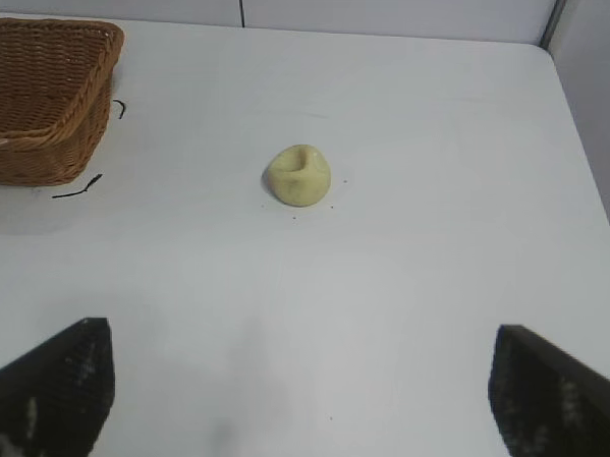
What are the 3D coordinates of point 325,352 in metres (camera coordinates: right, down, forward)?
(0.016, 0.095, 0.403)

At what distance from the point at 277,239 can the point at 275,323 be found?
0.087 meters

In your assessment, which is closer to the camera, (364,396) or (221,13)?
(364,396)

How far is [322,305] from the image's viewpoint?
43.0 centimetres

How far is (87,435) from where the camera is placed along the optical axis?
109 mm

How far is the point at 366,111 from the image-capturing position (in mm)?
602

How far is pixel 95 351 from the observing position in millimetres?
110

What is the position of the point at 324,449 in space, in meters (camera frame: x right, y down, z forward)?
(0.013, 0.149, 0.356)

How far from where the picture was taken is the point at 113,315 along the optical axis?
422 millimetres

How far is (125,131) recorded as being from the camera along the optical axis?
0.573 meters

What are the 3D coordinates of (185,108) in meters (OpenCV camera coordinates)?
(-0.138, -0.139, 0.604)

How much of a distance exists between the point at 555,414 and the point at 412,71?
0.615 meters

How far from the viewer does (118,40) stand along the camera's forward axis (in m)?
0.541

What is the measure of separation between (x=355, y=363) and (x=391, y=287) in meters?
0.078

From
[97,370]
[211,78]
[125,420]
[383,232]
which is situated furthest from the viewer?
[211,78]

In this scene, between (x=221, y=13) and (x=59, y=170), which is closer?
(x=59, y=170)

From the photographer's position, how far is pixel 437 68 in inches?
26.19

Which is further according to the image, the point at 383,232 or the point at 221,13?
the point at 221,13

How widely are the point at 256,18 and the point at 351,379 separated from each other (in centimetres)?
53.2

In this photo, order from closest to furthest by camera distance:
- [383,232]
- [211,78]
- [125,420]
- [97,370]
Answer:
[97,370] → [125,420] → [383,232] → [211,78]

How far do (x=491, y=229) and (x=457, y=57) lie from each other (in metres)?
0.300

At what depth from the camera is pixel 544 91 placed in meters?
0.635

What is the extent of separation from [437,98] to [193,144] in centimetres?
29.0
